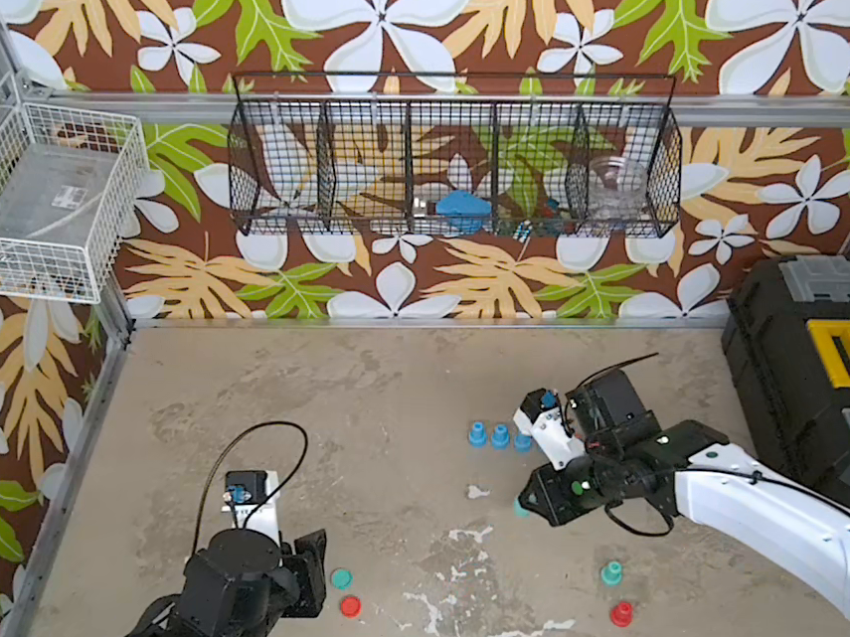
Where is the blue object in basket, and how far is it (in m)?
(464, 209), 0.965 m
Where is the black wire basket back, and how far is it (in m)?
(457, 156), 1.034 m
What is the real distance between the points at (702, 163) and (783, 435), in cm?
39.7
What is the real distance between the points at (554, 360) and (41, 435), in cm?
78.0
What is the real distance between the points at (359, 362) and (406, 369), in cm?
7.9
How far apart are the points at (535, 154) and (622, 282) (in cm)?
32.8
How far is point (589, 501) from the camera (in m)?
0.772
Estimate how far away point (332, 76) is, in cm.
92.9
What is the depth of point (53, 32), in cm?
89.0
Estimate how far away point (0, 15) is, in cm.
87.6
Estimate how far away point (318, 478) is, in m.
1.045
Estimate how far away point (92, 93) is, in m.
0.944
